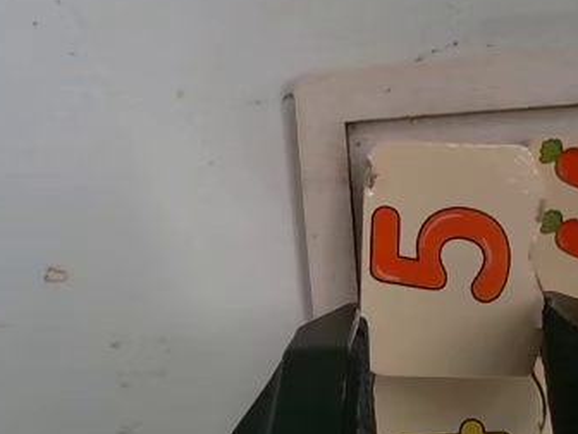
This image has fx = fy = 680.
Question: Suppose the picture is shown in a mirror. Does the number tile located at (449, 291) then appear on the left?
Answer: yes

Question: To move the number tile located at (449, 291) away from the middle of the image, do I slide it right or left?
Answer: right

